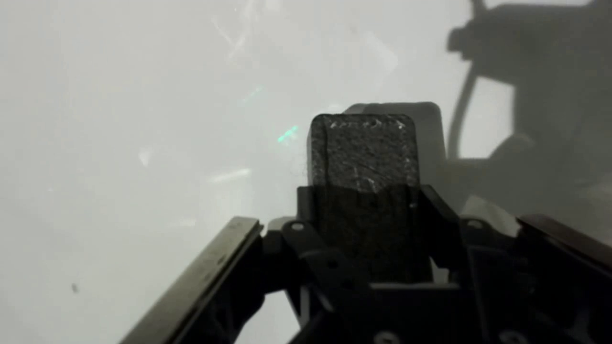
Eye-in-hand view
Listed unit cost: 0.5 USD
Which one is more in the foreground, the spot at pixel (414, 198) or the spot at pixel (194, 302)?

spot at pixel (194, 302)

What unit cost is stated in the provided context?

The stated unit cost is 0.5 USD.

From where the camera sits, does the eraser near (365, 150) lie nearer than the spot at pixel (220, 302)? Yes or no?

No.

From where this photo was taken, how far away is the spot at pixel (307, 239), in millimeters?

114

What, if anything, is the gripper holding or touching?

The gripper appears to be holding a dark rectangular block with rounded corners.

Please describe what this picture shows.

The picture shows a black gripper with a dark, rounded rectangular block between its fingers, above a pale, glossy surface on which shadows fall.

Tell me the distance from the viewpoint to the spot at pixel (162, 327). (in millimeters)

78

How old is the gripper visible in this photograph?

Its age cannot be determined.

